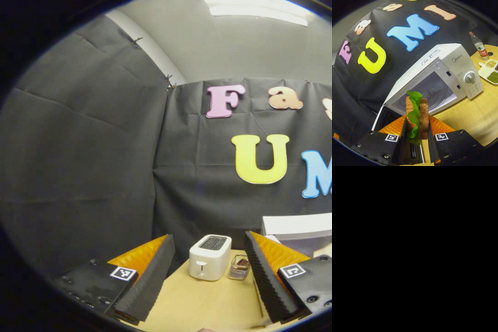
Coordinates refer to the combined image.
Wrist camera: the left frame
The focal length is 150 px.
How far is the spot at x=239, y=74 from where the picture was taken? In cm, please. A rough figure will do. Format: JSON
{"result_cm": 195}

i need the depth for the white toaster at x=210, y=255
In cm, please. A rough figure will do. Format: JSON
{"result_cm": 42}

What is the distance between the camera and the spot at x=193, y=107? In cm, please. A rough figure will do. Format: JSON
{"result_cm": 106}

Identify the one closer to the camera: the spot at x=136, y=114 or the spot at x=310, y=169. Format: JSON
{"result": "spot at x=310, y=169"}

